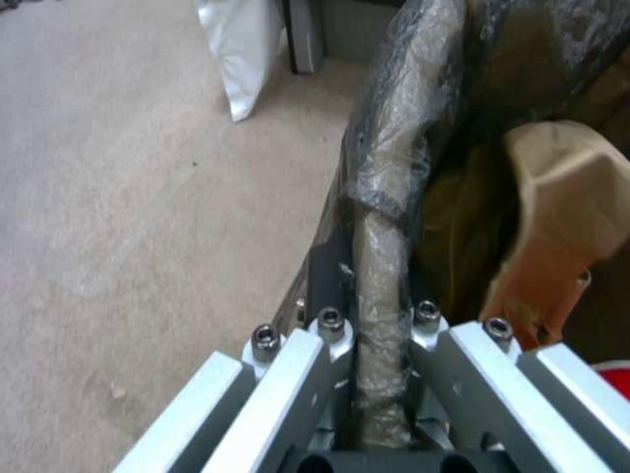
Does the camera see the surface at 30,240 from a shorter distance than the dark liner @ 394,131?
no
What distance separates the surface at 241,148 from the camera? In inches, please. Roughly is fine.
about 30 inches
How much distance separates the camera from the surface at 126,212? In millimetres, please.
about 712 millimetres
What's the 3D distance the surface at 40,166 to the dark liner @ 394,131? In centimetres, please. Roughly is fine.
about 103 centimetres
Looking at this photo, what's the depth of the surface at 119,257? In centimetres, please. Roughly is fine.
about 65 centimetres
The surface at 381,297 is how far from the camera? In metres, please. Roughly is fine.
about 0.11 metres
